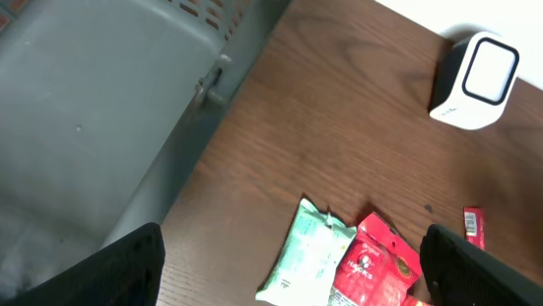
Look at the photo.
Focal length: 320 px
### Next: overall length of the white barcode scanner at (477, 73).
a) 21.9 cm b) 14.1 cm
b) 14.1 cm

### Range to the white barcode scanner at (477, 73)?
a) 76.2 cm b) 25.9 cm c) 44.4 cm
c) 44.4 cm

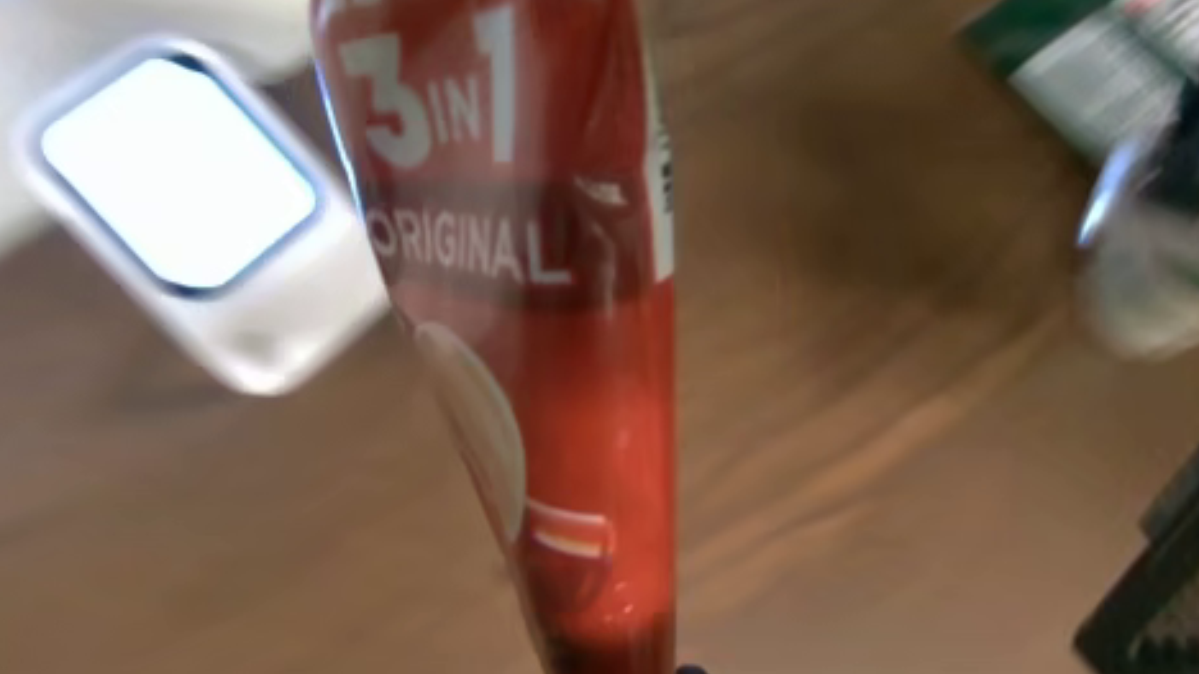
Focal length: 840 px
### Range to the package at (485, 67)?
a) 4.9 cm b) 2.1 cm c) 3.2 cm
a) 4.9 cm

